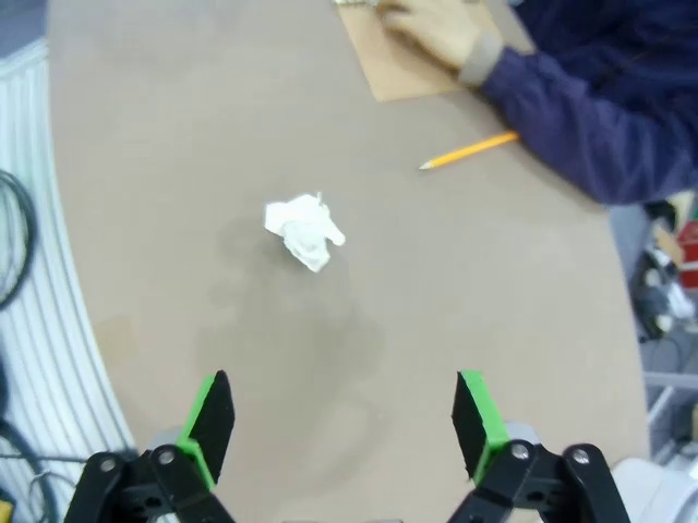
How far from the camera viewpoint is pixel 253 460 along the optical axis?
33.2 centimetres

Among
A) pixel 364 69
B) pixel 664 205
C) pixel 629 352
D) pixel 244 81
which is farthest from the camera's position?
pixel 664 205

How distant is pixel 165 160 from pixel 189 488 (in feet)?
1.090

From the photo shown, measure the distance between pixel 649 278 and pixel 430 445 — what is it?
1.821 m

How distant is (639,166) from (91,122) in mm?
601

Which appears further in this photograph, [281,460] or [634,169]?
[634,169]

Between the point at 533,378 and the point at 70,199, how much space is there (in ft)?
1.703

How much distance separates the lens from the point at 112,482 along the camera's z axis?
75mm

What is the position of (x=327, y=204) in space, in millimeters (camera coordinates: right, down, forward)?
(-20, -62, 365)

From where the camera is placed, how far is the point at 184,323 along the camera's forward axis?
0.331 m

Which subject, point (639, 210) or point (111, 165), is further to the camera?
point (639, 210)

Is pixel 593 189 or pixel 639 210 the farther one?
pixel 639 210

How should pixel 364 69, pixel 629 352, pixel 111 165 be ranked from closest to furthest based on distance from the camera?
pixel 111 165 → pixel 364 69 → pixel 629 352

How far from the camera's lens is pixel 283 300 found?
350mm

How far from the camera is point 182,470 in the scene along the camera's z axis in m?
0.082

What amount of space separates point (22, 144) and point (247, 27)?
390 millimetres

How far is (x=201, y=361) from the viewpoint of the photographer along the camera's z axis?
0.331 metres

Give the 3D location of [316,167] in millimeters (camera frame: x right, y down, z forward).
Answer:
(-31, -98, 366)

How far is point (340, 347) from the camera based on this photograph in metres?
0.357

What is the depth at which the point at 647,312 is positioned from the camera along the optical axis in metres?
1.534

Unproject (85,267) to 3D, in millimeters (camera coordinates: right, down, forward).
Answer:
(-247, -3, 315)

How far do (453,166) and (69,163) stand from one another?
39.6 centimetres

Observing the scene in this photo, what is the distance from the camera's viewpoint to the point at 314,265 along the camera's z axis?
13.59 inches
